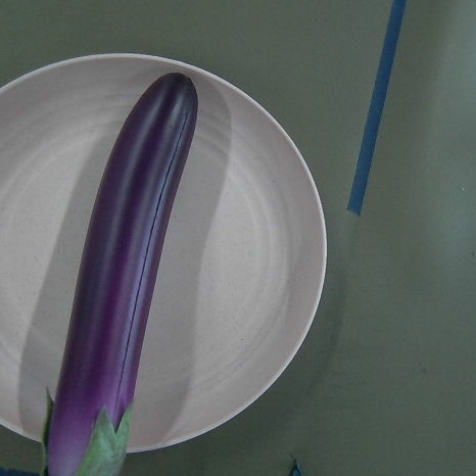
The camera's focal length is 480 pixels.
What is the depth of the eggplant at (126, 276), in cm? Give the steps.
Real span ≈ 3.9 cm
Endpoints: (80, 267), (154, 283)
Span in pixels = √((154 − 80)² + (283 − 267)²) = 76 px
Depth = focal length × real span ÷ span in pixels = 480 × 3.9 ÷ 76 = 24.6 cm
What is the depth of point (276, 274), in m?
0.305
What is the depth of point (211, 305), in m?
0.297
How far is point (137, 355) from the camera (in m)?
0.258
